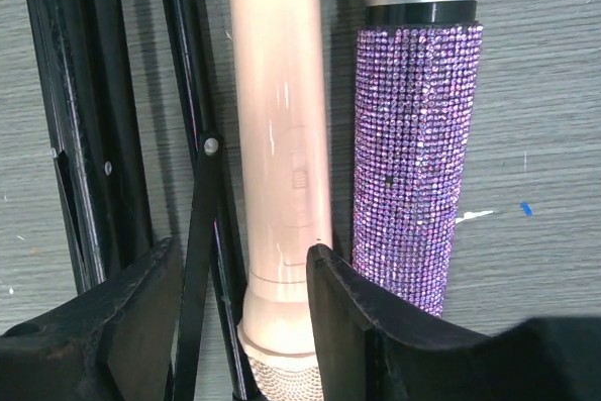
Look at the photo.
Prompt: aligned with the purple-glitter microphone within 4cm?
(a) Yes (b) No
Response: (b)

Prompt: If we only count the gripper's forward direction, how far is the purple-glitter microphone from the fingertips?
(a) 4cm (b) 7cm (c) 12cm
Response: (a)

